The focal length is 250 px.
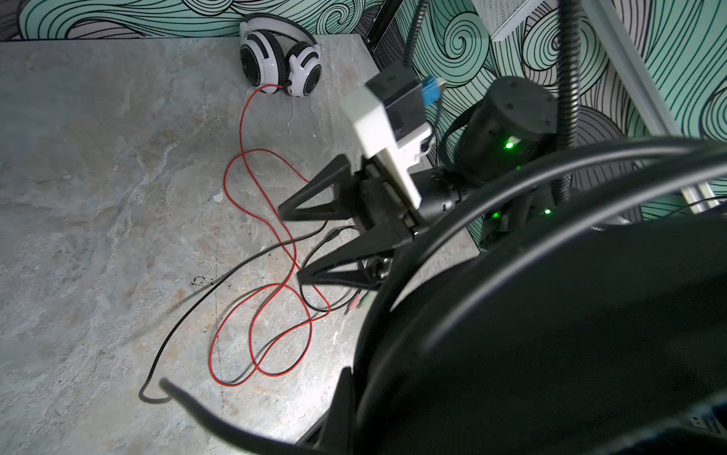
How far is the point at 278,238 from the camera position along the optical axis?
1.580 feet

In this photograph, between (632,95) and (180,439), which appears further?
(632,95)

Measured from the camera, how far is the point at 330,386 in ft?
1.49

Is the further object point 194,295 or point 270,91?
point 270,91

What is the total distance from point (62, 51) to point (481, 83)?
0.82 meters

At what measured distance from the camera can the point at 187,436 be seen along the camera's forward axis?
1.149 ft

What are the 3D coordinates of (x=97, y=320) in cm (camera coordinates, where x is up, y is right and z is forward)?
(-10.7, -34.8, 34.0)

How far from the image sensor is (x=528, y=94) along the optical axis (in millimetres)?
186

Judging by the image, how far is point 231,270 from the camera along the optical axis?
0.43 m

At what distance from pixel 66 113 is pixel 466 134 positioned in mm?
565

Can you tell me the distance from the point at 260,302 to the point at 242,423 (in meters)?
0.17

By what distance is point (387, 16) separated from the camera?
2.427 feet

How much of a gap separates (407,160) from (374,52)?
79.6cm

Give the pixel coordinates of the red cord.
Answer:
(241, 137)

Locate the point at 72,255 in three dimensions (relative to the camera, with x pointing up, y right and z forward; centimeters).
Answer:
(-2.7, -38.8, 34.6)

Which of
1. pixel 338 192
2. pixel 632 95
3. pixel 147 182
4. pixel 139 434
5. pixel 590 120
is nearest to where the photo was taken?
pixel 338 192

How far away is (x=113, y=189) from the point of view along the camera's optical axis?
1.264ft

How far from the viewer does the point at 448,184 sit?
230 millimetres
